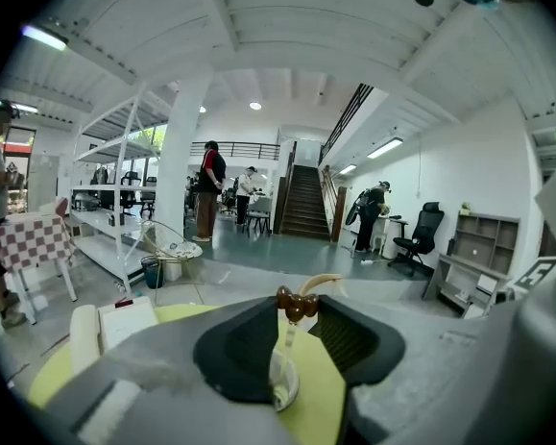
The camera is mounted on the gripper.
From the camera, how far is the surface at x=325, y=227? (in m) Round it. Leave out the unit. 3.3
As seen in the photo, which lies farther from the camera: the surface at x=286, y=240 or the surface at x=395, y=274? surface at x=286, y=240
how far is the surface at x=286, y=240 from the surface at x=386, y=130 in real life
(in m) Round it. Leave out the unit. 2.9
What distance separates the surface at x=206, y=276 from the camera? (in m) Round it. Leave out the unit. 1.5
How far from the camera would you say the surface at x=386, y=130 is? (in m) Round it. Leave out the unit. 2.0
